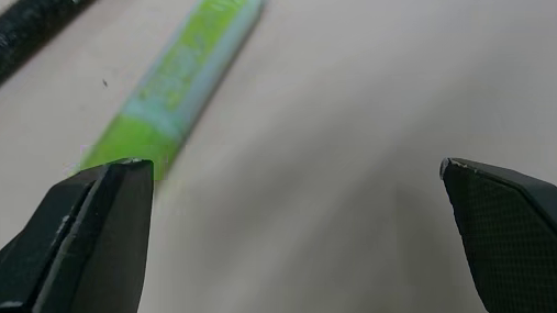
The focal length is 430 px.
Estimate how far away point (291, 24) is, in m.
0.18
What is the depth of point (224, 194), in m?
0.15
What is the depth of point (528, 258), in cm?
7.0
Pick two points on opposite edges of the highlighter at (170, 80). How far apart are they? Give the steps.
Real size: about 2.4 cm
Opposite edges: (151, 67), (203, 105)
Size in the image = sqrt((203 - 151)^2 + (105 - 67)^2) = 64 px
